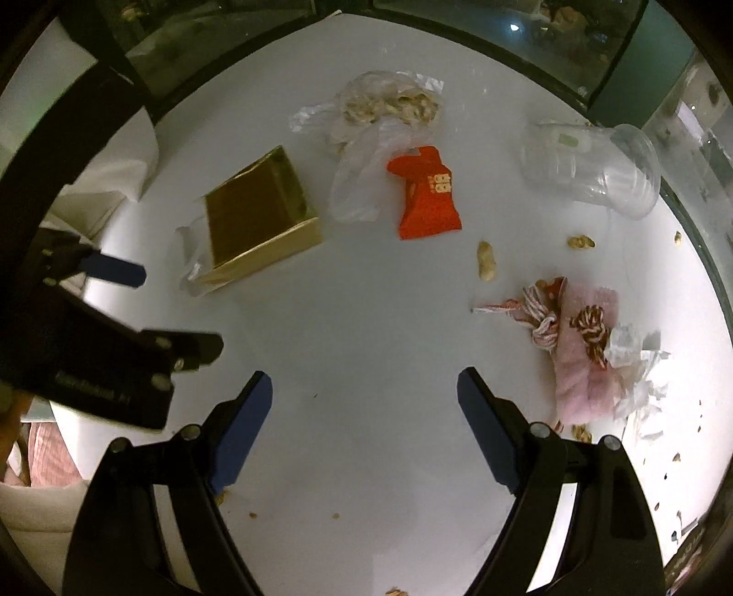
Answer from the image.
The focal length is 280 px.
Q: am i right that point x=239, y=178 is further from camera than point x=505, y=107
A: No
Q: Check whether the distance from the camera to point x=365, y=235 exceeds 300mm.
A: No
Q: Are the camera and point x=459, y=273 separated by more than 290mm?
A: No
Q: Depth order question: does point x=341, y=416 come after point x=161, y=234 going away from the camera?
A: No
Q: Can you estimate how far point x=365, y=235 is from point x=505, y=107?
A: 230mm
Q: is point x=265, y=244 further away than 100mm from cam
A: Yes
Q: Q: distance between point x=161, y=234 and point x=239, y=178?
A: 103mm
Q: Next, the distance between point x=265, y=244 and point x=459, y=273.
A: 128mm
